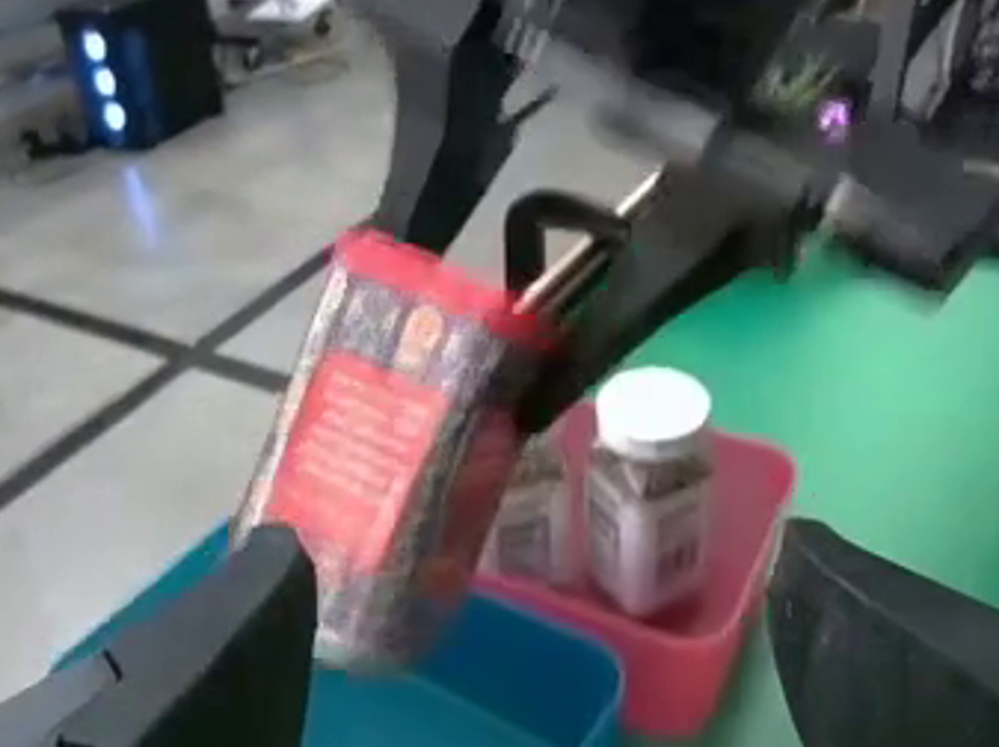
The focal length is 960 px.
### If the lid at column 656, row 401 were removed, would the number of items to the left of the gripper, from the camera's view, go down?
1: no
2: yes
1

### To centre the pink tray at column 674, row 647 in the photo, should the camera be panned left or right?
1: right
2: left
1

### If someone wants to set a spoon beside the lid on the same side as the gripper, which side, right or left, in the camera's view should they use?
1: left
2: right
1

